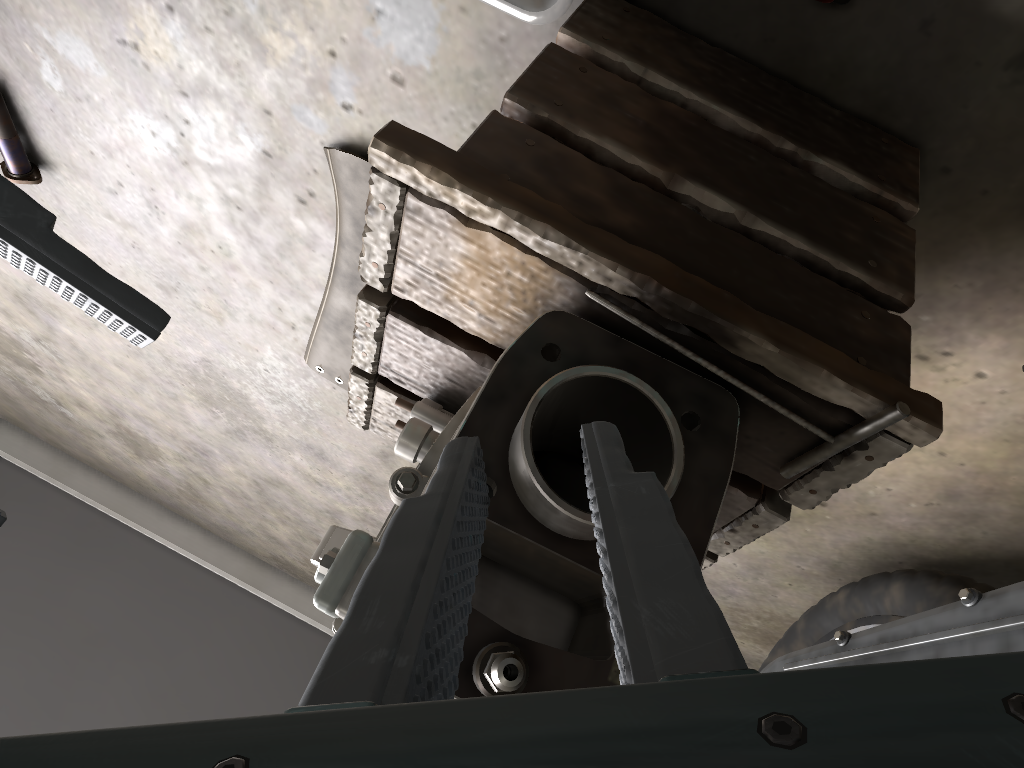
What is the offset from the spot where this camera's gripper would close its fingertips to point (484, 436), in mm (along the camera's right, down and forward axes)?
(-19, -3, 67)

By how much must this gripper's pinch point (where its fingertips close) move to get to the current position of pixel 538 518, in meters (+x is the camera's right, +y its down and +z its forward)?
(0.004, 0.029, 0.054)

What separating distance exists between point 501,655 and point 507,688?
0.010 metres

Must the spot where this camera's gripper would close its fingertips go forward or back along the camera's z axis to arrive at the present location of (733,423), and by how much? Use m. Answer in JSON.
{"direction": "forward", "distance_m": 0.089}

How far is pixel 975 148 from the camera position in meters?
0.431

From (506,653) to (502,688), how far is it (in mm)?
11

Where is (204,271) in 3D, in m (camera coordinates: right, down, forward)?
(-0.452, -0.165, 0.930)

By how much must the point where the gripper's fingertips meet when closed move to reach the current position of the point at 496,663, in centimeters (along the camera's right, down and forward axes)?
(-1.3, 6.9, 0.8)

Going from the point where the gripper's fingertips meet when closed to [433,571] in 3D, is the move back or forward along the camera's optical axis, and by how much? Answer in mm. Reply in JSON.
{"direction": "back", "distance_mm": 81}

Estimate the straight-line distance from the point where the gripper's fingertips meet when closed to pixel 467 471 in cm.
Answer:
3.7

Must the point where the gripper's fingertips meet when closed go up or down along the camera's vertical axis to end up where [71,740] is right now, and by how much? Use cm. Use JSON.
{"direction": "down", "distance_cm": 1.7}

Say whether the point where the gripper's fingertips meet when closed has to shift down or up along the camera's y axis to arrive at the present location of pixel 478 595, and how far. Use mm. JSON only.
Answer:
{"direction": "down", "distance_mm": 81}

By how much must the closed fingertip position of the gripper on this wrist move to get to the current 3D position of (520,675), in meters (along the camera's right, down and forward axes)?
(-0.004, 0.072, 0.006)

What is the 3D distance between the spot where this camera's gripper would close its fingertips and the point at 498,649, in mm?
76

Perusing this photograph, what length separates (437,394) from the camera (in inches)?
16.35

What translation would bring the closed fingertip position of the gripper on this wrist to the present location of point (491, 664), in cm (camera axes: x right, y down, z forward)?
(-1.4, 7.3, 1.6)

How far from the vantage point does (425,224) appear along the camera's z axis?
1.007ft

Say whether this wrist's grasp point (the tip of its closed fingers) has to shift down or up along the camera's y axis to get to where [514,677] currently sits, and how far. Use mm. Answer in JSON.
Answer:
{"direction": "down", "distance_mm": 74}

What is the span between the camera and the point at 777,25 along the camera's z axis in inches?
16.69

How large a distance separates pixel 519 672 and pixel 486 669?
0.016 metres
